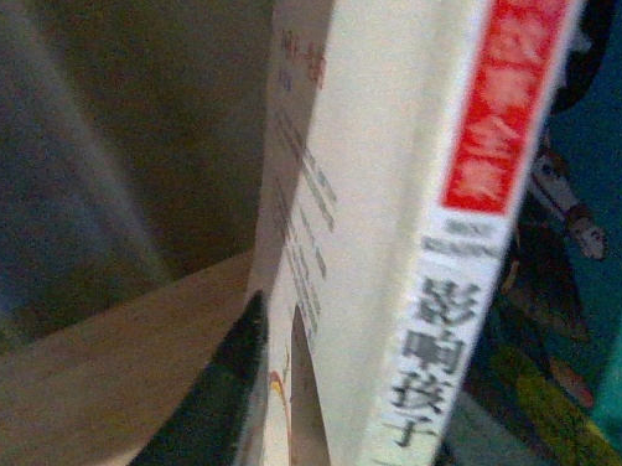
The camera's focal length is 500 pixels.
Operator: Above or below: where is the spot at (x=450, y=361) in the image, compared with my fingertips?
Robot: Below.
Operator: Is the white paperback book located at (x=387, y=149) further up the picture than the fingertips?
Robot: Yes.
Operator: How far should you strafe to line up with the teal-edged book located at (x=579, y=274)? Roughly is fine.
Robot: 6 cm right.
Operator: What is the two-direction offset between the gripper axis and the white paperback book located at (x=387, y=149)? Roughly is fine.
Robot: 1 cm right, 4 cm up.
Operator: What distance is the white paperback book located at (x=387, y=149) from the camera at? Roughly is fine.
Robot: 6 cm.
